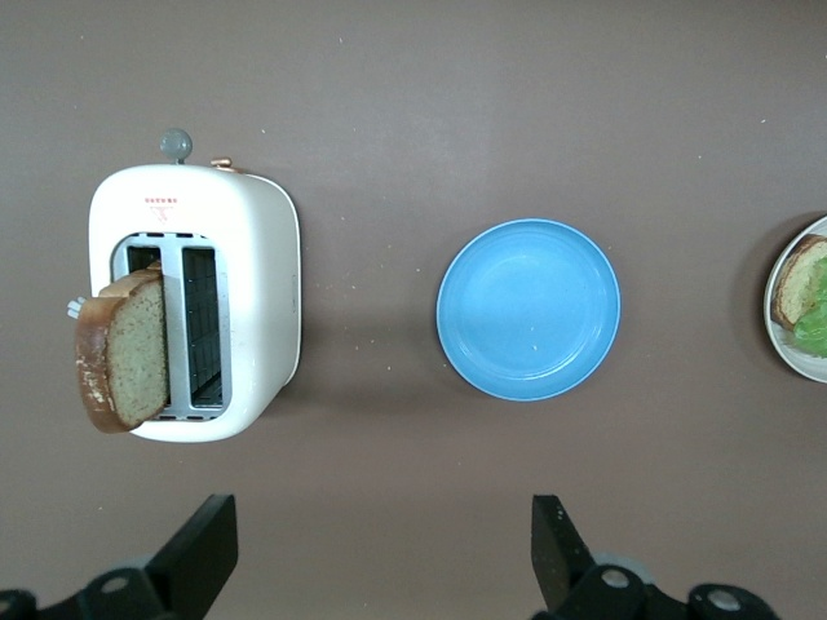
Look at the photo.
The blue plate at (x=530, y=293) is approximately 20 cm in width.
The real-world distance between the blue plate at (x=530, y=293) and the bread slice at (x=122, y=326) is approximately 39 cm.
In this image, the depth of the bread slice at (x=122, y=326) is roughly 33 cm.
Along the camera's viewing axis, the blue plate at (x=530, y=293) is 55 cm out.
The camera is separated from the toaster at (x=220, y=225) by 38 cm.
